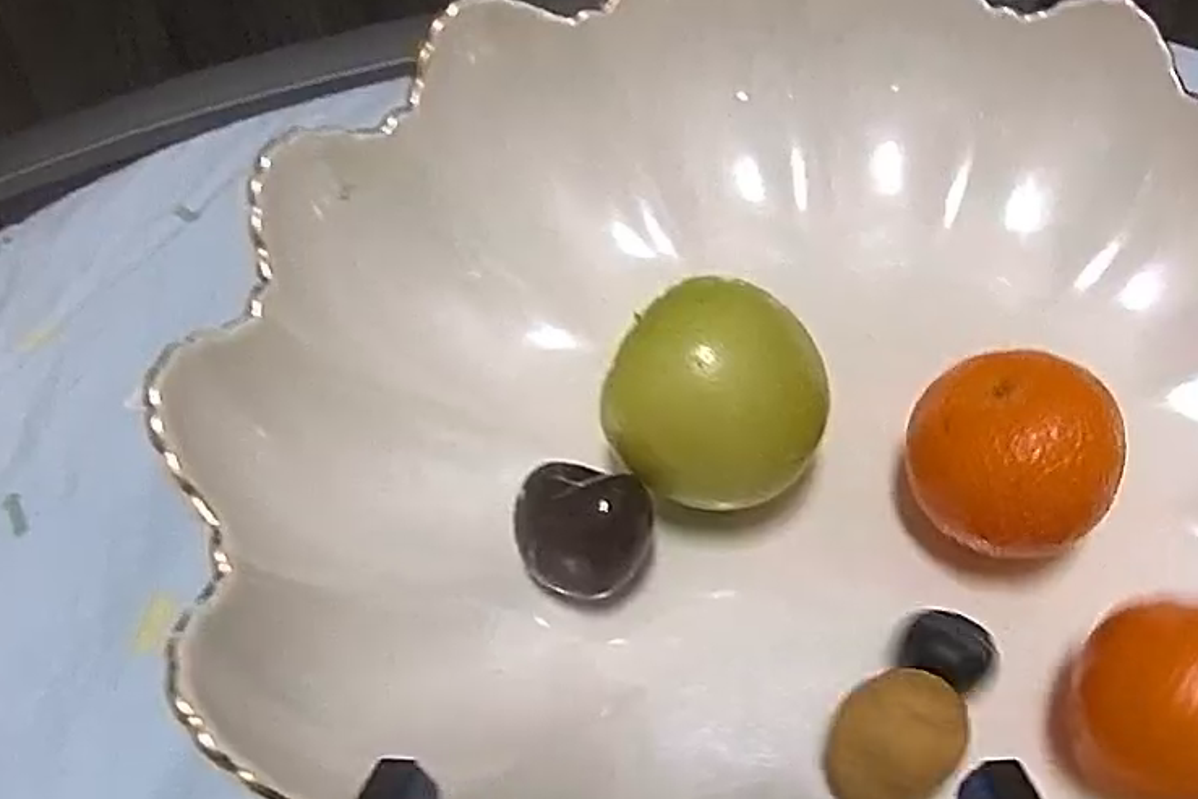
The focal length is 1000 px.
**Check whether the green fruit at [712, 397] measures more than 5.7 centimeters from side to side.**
no

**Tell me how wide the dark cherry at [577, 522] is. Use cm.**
around 2.8 centimeters

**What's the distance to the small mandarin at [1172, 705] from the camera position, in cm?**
around 16.1 centimeters

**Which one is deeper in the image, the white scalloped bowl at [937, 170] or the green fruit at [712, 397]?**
the white scalloped bowl

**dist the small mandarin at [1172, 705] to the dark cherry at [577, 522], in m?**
around 0.119 meters

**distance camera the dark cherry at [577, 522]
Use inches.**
around 7.8 inches

